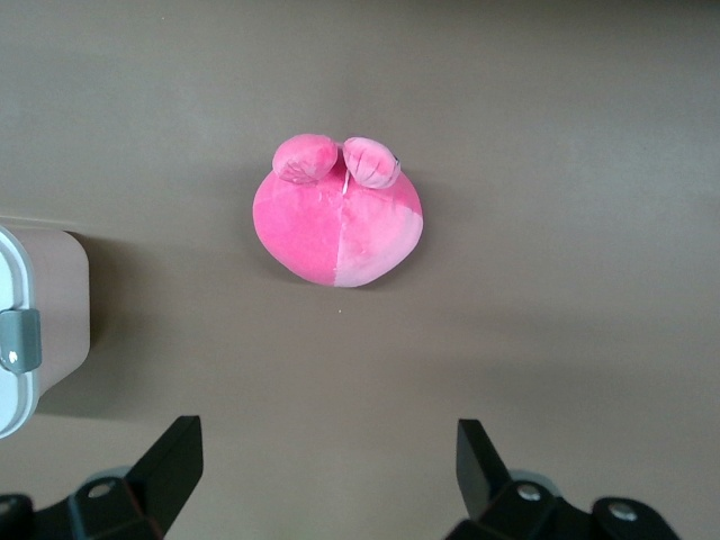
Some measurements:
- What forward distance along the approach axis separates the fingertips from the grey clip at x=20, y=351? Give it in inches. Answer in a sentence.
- To be level with the grey clip at x=20, y=351, the gripper must still advance 10.6 in.
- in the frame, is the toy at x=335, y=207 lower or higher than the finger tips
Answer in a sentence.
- In the frame, the toy at x=335, y=207 appears higher than the finger tips.
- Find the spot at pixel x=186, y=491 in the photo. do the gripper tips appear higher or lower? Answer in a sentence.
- In the photo, the gripper tips appear higher than the spot at pixel x=186, y=491.
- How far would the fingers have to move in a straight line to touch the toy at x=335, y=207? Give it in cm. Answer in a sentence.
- The distance from the fingertips to the toy at x=335, y=207 is 27.9 cm.
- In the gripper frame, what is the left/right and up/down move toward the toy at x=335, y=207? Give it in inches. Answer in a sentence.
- The alignment correction needed for the toy at x=335, y=207 in gripper coordinates is 0.5 in to the left and 3.6 in up.
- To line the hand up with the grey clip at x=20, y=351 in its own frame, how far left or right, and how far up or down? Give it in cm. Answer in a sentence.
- Aligning the claw with the grey clip at x=20, y=351 in the end effector's frame takes 33.0 cm to the left and 5.2 cm down.
